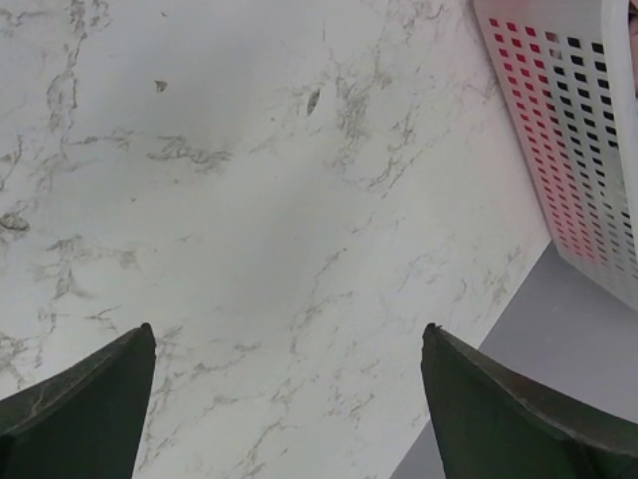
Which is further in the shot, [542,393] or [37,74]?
[37,74]

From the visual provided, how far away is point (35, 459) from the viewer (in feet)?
0.253

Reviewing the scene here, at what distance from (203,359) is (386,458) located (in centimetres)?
21.2

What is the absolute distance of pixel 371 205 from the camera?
319 mm

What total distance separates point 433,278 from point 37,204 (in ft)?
0.865

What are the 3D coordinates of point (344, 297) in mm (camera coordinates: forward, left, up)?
(329, -16, -36)

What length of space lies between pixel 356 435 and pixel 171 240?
220 millimetres

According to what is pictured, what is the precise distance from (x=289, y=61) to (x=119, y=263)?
12.4cm

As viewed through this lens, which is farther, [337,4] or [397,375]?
[397,375]

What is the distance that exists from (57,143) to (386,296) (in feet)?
0.733

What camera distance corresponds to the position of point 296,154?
0.274m

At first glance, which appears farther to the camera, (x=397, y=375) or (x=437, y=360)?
(x=397, y=375)

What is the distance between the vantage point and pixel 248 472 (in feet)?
1.064

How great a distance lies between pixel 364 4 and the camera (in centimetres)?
27.3

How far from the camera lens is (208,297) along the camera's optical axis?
10.53 inches

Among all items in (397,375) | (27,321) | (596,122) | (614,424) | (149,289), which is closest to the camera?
(614,424)

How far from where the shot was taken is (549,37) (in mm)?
270

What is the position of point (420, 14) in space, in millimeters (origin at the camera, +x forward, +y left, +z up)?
(297, -55, 123)

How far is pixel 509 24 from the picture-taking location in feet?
0.959

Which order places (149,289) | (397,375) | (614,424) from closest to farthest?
(614,424) → (149,289) → (397,375)

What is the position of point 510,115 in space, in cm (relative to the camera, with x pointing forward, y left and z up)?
(37.4, -13.2, 8.5)

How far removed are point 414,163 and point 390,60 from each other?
0.066 meters

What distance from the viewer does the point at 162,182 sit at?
0.234 m
